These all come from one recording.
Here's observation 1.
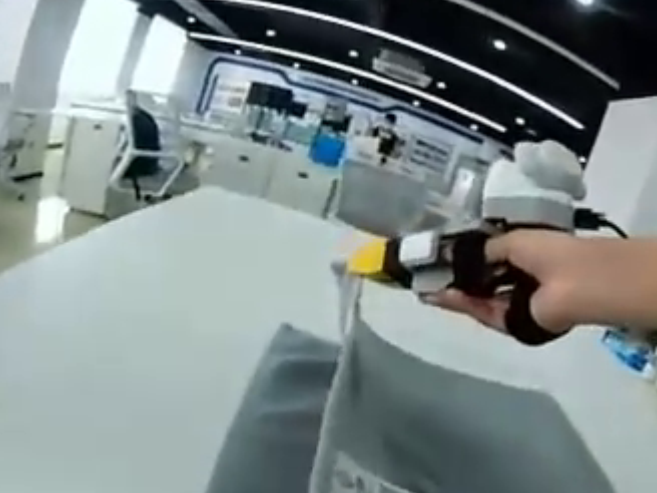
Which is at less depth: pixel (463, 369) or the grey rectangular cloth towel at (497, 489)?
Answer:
The grey rectangular cloth towel at (497, 489).
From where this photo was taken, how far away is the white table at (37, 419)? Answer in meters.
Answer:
0.21 metres.
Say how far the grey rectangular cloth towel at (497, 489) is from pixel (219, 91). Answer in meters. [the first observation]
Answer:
6.79 metres.
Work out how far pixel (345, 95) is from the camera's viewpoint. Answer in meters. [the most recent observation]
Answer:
5.98 metres.
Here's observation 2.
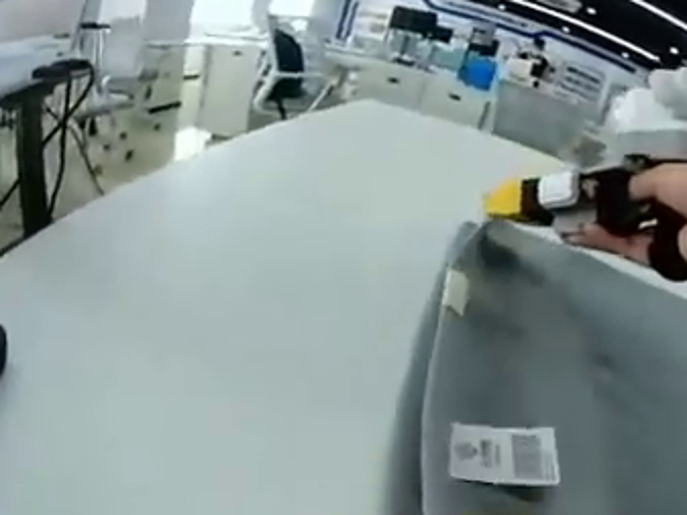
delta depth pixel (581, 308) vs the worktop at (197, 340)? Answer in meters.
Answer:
0.08 metres.
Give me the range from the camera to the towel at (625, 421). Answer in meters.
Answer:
0.20 metres.
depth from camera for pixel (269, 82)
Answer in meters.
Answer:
2.13 metres.
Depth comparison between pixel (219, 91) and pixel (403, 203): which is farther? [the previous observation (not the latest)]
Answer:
Pixel (219, 91).
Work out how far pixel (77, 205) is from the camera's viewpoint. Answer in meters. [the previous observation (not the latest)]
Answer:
2.93 metres.
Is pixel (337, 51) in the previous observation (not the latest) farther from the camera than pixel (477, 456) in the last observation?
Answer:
Yes.
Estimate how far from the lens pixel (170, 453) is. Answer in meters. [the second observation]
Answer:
0.16 metres.
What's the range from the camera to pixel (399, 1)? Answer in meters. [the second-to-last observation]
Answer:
4.09 metres.
